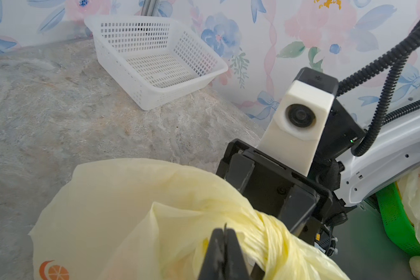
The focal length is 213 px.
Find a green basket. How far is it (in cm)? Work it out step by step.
Position in the image: (393, 219)
Edges: (385, 231), (409, 219)
Size in the image = sqrt((409 - 385)^2 + (231 - 219)^2) = 27 px
Actual size: about 9.0 cm
Distance = focal length * actual size / size in the image = 213 * 9.0 / 27 = 71.0 cm
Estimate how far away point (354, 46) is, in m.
0.627
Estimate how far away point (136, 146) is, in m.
0.462
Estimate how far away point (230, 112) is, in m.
0.728
